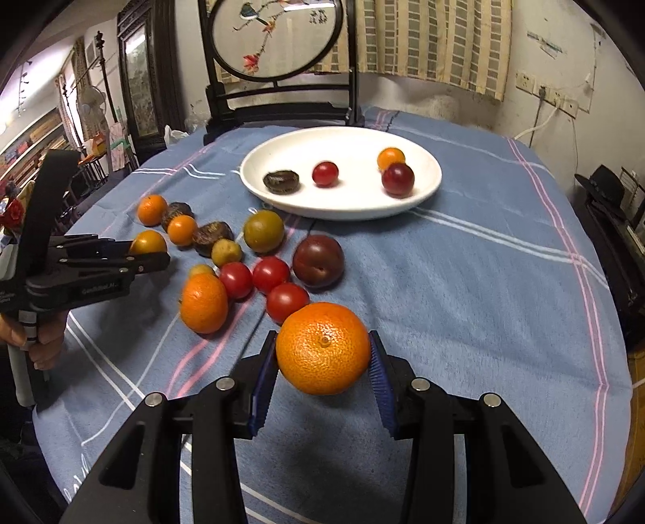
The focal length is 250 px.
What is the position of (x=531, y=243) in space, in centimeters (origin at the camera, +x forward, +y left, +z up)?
(21.6, -24.5, 3.7)

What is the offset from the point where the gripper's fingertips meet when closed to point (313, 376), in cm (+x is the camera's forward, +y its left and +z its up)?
(-3.5, 0.5, -0.5)

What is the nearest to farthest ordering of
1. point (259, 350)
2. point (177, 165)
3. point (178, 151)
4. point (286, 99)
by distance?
point (259, 350) < point (177, 165) < point (178, 151) < point (286, 99)

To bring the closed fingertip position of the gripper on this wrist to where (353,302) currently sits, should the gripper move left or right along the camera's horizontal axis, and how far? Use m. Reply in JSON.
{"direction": "right", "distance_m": 0.021}

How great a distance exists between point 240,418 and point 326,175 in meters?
0.261

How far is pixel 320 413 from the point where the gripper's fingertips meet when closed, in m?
0.048

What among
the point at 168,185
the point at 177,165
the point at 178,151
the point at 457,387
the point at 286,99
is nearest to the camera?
the point at 457,387

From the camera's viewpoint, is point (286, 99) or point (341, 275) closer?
point (341, 275)

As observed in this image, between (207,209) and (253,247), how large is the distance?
124 mm

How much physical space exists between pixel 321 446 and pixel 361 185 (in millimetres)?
275

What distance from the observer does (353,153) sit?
1.158ft

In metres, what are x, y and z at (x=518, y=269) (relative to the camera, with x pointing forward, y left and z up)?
(0.195, -0.198, 0.006)

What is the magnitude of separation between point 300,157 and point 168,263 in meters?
0.249

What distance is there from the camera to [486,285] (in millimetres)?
188

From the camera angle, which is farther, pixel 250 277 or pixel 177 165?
pixel 177 165

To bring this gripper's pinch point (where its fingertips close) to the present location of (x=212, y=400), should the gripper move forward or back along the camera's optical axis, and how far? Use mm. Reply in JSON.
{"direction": "back", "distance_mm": 63}

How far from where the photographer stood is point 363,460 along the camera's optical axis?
0.113 metres

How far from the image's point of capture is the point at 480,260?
20.8 centimetres

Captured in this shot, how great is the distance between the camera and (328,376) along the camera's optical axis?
0.307 ft

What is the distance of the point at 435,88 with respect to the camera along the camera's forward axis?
2.496ft

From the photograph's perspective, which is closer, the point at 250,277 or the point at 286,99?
the point at 250,277

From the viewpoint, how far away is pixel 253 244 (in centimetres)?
21.3

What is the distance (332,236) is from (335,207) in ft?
0.106

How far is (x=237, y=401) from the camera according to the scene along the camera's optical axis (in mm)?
71

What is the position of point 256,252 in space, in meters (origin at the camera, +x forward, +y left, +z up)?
(0.230, 0.064, 0.021)

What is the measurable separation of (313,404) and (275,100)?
1.390 metres

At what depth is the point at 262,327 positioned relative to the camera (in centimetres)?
17.6
